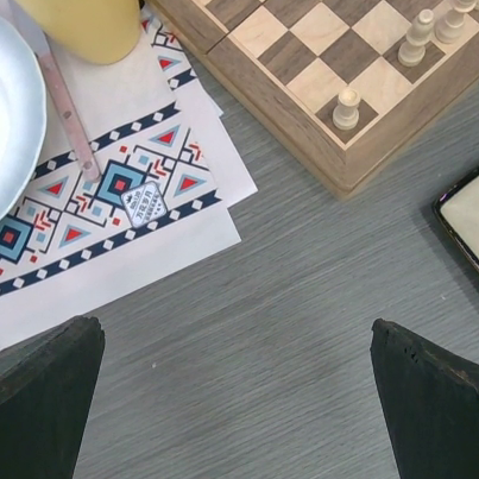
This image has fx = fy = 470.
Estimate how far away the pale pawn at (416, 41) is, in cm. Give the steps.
Physical span: about 4.0 cm
Opposite edges: (405, 66), (432, 11)
Span in pixels = sqrt((432 - 405)^2 + (66 - 11)^2) = 61 px
Distance from the camera = focal length * physical span / span in pixels = 470 * 4.0 / 61 = 30.8 cm
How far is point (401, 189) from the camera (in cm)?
32.5
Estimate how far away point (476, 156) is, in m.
0.322
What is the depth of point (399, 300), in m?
0.315
